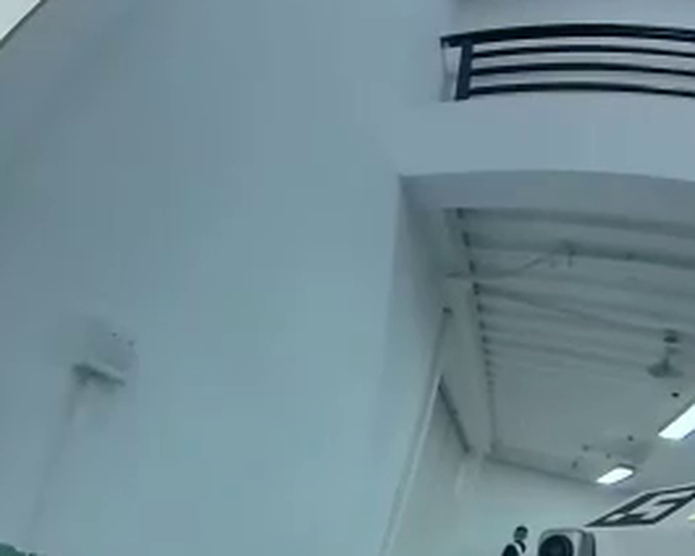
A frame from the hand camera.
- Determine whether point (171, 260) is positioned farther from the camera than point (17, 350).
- yes
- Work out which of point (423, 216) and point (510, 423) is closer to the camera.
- For point (423, 216) versus point (510, 423), closer to the camera is point (423, 216).
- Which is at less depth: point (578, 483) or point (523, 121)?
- Out of point (578, 483) and point (523, 121), closest to the camera is point (523, 121).
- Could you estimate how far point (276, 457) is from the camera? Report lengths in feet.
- Point (276, 457) appears at a camera distance of 3.2 ft.
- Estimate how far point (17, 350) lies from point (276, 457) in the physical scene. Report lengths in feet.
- As the crow flies, point (276, 457) to point (17, 350) is 2.4 ft.
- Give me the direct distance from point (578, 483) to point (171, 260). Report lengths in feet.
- The real-world distance between point (578, 483) and point (171, 260) is approximately 19.4 ft.
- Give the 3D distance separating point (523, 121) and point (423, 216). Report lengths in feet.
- Straight-line distance, point (523, 121) to point (423, 216): 1.9 ft.
